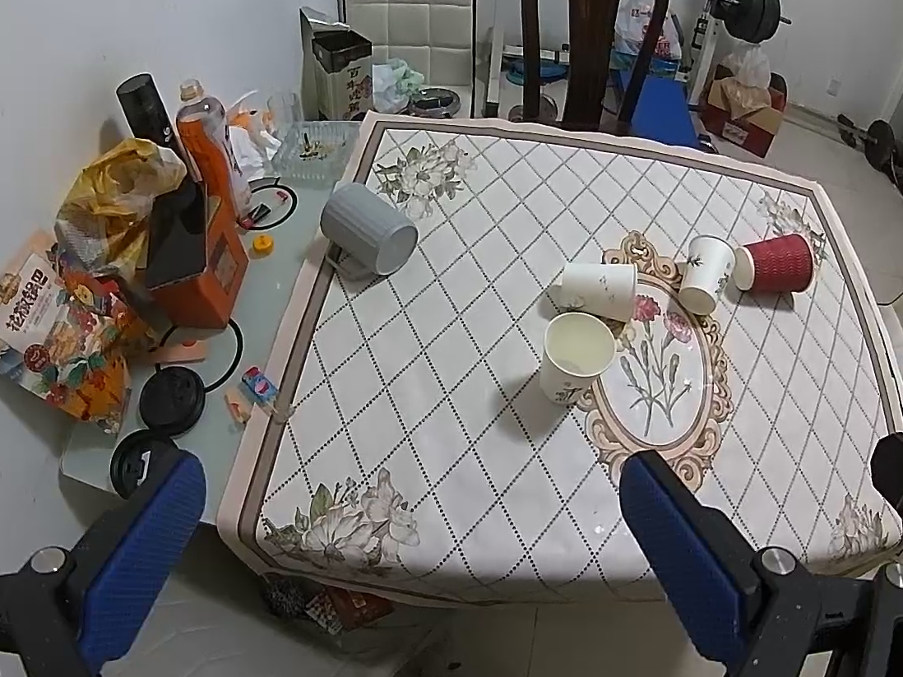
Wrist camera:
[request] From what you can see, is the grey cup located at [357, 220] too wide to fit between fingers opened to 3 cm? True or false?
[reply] True.
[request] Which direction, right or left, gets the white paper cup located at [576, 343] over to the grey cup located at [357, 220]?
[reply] left
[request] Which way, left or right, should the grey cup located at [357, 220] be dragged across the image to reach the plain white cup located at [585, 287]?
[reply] right
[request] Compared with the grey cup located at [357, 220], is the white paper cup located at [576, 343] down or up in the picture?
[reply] down
